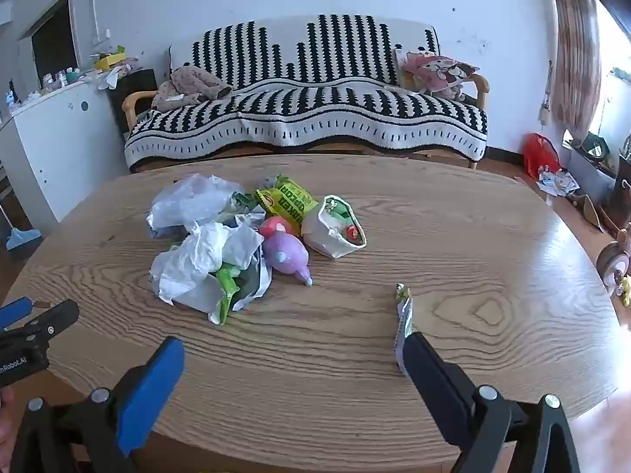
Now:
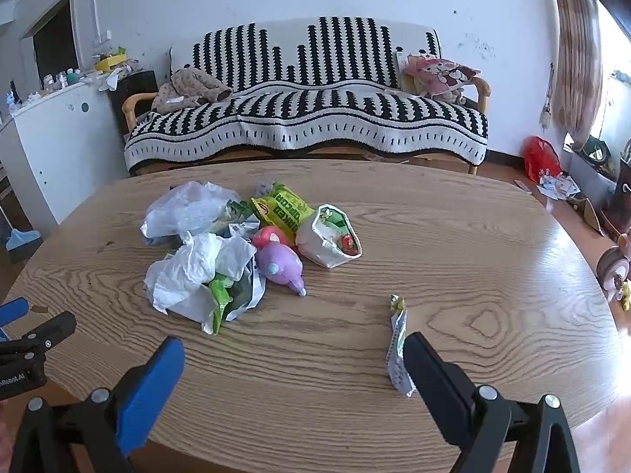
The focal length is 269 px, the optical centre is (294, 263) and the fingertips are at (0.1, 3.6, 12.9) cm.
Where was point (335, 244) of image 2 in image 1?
[340, 234]
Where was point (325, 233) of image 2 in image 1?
[330, 223]
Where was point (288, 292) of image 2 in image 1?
[294, 281]
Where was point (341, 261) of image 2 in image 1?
[347, 251]
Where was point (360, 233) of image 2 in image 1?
[364, 224]
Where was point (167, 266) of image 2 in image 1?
[174, 256]
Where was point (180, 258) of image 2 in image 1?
[187, 248]
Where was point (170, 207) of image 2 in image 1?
[176, 198]
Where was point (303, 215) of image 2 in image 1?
[307, 207]
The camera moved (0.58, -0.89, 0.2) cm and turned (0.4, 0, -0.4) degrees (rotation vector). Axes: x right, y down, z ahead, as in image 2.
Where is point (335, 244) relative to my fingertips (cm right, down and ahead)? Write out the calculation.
Same point in image 1: (340, 234)
Lens distortion: small
With the camera's turn undone = (340, 234) rotated by (-0.4, 0, 0.4) degrees = (340, 236)
Disparity in y = 236 − 244 = -8 px, too small to triangulate
Depth by eye ≈ 28.8 cm
Right of the camera = (x − centre x) × depth ÷ focal length = (335 − 294) × 28.8 ÷ 269 = 4.4 cm
Down from the camera = (y − centre y) × depth ÷ focal length = (244 − 263) × 28.8 ÷ 269 = -2.0 cm
Offset = (right, down, depth) − fingertips = (4.4, -2.0, 28.8) − (0.1, 3.6, 12.9) = (4.3, -5.6, 15.9) cm
Between the fingers? no
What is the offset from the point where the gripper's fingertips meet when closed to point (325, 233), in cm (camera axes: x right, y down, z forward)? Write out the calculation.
Same point in image 1: (330, 223)
Lens distortion: small
With the camera's turn undone = (330, 223) rotated by (-0.4, 0, 0.4) degrees = (330, 225)
Disparity in y = 225 − 233 = -8 px, too small to triangulate
Depth by eye ≈ 29.2 cm
Right of the camera = (x − centre x) × depth ÷ focal length = (325 − 294) × 29.2 ÷ 269 = 3.4 cm
Down from the camera = (y − centre y) × depth ÷ focal length = (233 − 263) × 29.2 ÷ 269 = -3.3 cm
Offset = (right, down, depth) − fingertips = (3.4, -3.3, 29.2) − (0.1, 3.6, 12.9) = (3.3, -6.9, 16.3) cm
Between the fingers? no
